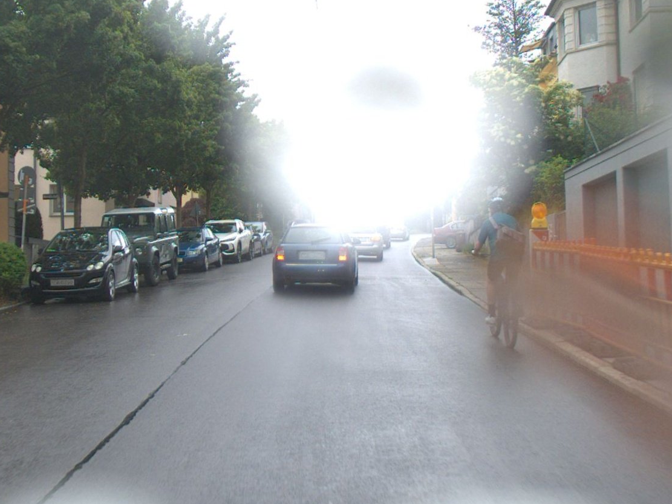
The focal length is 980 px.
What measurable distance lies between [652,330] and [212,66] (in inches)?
1131

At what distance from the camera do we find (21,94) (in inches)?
797

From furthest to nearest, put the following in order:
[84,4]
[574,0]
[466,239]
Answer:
[466,239] > [574,0] > [84,4]

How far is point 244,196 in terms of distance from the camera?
64281 millimetres

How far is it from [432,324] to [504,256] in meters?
2.76

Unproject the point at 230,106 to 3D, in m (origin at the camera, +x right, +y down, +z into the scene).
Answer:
(-4.67, -6.10, 42.61)

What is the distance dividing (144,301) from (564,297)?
9.41 meters

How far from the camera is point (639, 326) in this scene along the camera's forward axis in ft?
32.3

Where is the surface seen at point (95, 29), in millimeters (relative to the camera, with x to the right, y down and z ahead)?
(-5032, -4447, 20020)

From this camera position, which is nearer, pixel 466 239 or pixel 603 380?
pixel 603 380

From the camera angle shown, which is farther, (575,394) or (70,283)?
(70,283)

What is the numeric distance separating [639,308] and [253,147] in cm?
3479

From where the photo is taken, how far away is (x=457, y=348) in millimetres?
12026

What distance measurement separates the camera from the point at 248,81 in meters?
47.8

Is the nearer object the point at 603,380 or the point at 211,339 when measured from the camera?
the point at 603,380

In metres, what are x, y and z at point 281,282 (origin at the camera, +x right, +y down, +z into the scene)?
(-1.12, 0.60, 19.90)

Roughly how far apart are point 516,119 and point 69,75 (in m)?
13.1

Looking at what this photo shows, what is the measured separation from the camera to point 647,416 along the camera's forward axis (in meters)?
8.02

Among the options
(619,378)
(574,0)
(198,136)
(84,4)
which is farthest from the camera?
(574,0)

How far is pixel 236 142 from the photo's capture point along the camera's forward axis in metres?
41.9

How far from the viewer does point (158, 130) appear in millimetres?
29969

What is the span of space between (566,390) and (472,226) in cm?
3584

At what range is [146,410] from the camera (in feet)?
25.8
